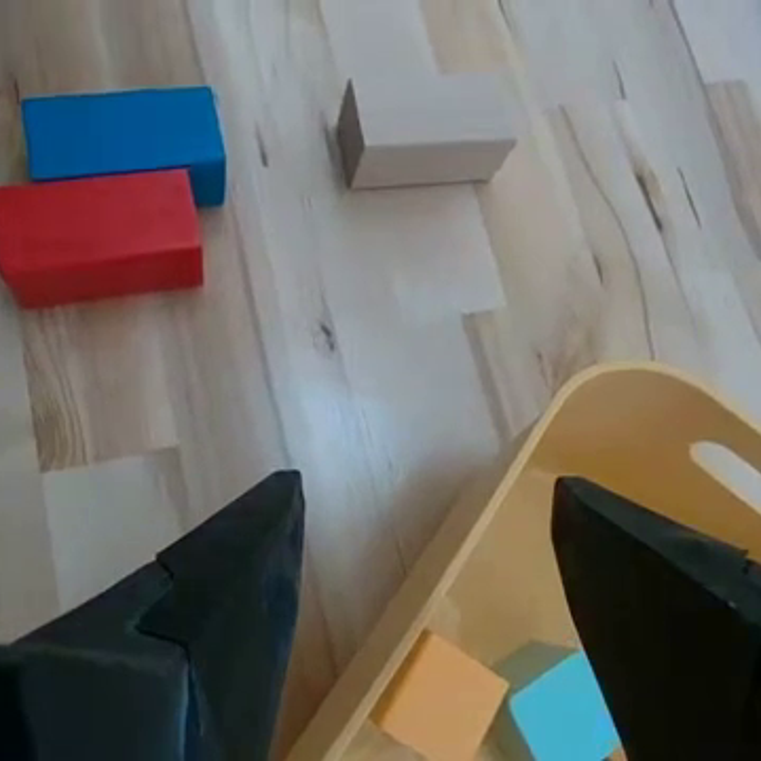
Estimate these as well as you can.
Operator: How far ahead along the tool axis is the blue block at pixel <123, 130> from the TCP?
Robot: About 13.8 cm along the axis.
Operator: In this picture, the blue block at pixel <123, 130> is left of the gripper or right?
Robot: The blue block at pixel <123, 130>? left.
